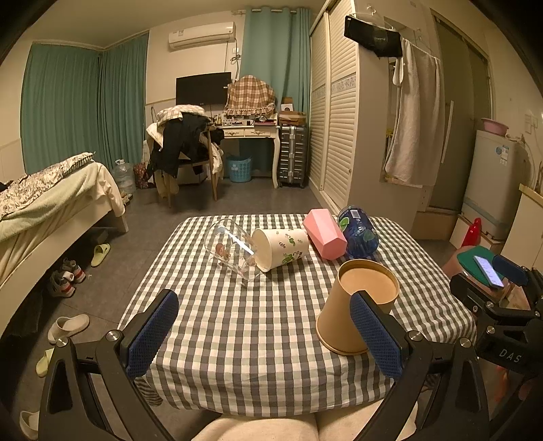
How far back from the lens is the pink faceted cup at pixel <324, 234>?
35.9 centimeters.
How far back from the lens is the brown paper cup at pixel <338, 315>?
19.8 centimeters.
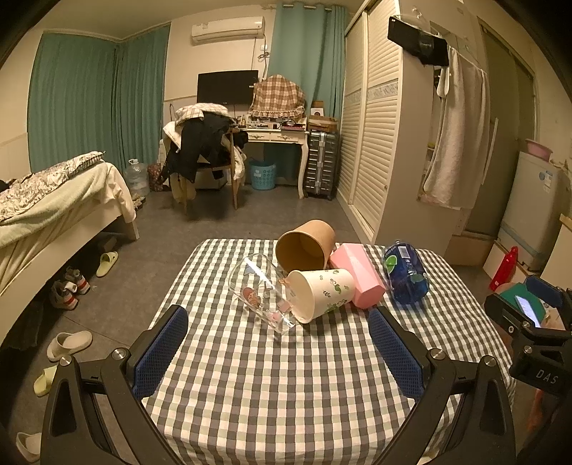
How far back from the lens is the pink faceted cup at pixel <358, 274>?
30.4 centimeters.
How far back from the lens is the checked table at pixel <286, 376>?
21.8 centimeters.
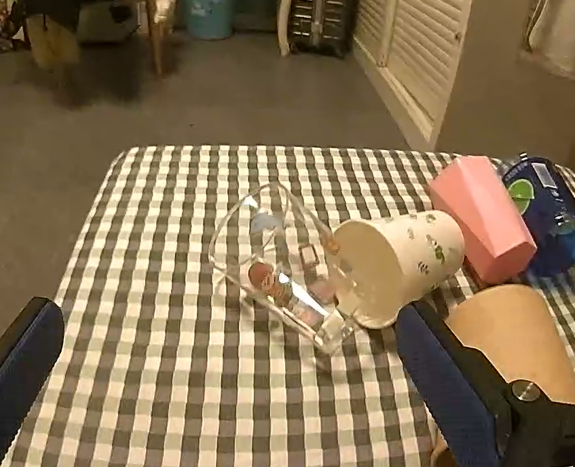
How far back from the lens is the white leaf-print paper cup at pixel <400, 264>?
23.5 centimeters.
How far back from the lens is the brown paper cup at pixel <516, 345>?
18.9 centimeters.
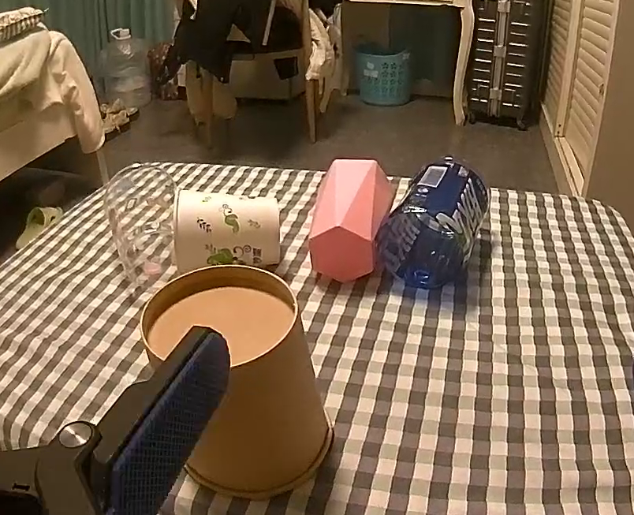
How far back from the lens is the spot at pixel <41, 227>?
146.2 centimeters.
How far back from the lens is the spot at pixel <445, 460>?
23.4 centimeters.
